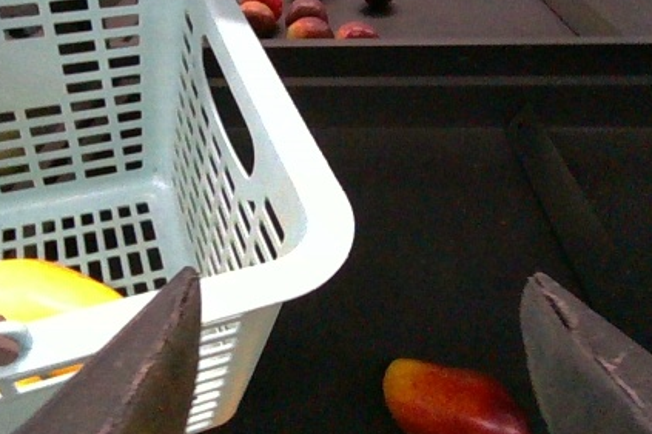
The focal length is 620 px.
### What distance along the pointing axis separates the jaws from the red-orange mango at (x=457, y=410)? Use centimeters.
Along the gripper's pointing direction, the red-orange mango at (x=457, y=410) lies ahead of the fingertips by 21.8 cm.

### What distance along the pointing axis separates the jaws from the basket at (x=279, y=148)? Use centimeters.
Along the gripper's pointing direction, the basket at (x=279, y=148) lies ahead of the fingertips by 15.0 cm.

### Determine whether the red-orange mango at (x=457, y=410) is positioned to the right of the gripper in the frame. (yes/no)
yes

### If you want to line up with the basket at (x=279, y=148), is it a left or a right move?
With the gripper as reference, the basket at (x=279, y=148) sits to the left.

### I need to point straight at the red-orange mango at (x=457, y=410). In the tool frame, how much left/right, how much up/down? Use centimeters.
The alignment correction needed for the red-orange mango at (x=457, y=410) in the gripper's own frame is 9.8 cm right and 31.5 cm down.

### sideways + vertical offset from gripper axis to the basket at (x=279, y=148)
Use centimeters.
Aligning the claw with the basket at (x=279, y=148) in gripper coordinates takes 2.1 cm left and 5.8 cm down.

